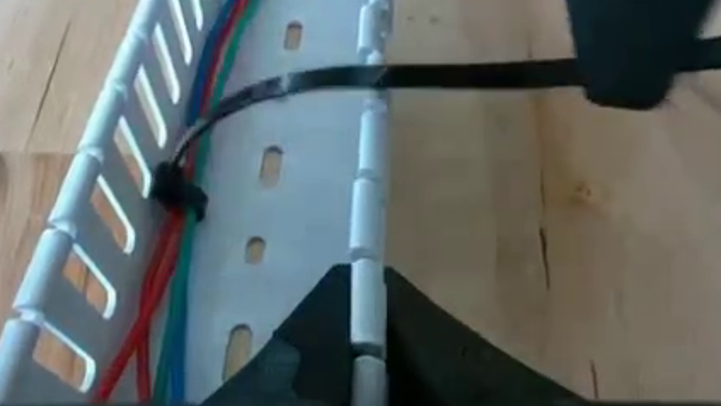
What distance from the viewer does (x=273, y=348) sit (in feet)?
0.23

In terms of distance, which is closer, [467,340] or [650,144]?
[467,340]

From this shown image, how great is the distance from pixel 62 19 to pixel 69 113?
0.134 feet

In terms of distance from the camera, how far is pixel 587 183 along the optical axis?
15.0cm

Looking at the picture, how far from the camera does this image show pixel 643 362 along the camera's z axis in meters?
0.13

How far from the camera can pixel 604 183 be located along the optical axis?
0.494 ft

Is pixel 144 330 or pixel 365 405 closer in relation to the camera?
pixel 365 405

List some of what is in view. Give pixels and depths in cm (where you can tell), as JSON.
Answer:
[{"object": "cables", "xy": [207, 69]}, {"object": "black ziptie", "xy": [476, 74]}, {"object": "white slotted tray", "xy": [271, 137], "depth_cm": 14.3}]

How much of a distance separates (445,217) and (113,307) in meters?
0.08

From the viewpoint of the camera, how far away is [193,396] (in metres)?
0.11

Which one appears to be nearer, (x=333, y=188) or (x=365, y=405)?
(x=365, y=405)

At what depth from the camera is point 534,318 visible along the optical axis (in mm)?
129

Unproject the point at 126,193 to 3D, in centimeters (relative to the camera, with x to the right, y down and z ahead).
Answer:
(-5.1, -0.2, 11.7)

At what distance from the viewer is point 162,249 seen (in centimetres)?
12.4

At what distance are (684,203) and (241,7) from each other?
0.444ft

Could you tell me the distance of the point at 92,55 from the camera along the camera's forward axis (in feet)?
0.52

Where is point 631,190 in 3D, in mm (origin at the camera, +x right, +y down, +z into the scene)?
(70, -3, 150)

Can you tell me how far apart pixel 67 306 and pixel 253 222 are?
4.6cm
